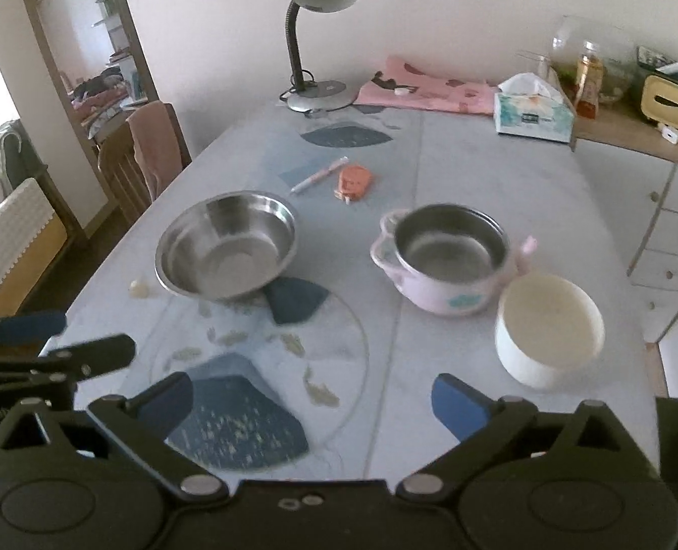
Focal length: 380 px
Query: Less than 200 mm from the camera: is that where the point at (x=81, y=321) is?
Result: No
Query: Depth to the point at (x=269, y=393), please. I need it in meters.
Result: 0.358 m
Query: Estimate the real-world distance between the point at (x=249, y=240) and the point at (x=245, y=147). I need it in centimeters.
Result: 33.3 cm
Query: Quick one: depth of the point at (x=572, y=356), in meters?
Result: 0.291 m
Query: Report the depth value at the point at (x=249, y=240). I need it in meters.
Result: 0.512 m
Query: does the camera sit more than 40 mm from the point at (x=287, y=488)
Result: Yes
